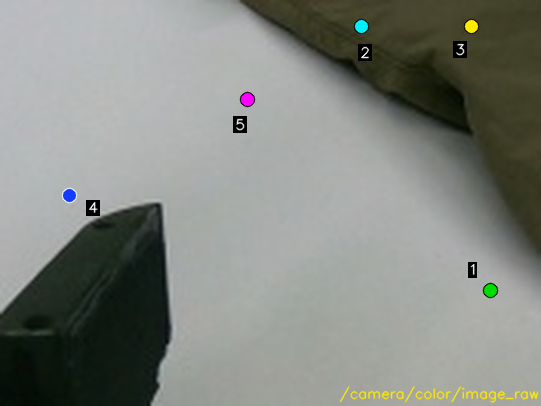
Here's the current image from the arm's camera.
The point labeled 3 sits 26.5 cm from the camera.
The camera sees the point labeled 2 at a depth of 28.5 cm.
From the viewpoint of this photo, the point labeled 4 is 26.5 cm away.
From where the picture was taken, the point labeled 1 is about 24.1 cm away.
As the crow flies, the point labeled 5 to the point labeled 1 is 13.2 cm.
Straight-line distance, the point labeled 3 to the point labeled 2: 4.7 cm.
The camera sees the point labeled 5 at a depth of 29.6 cm.
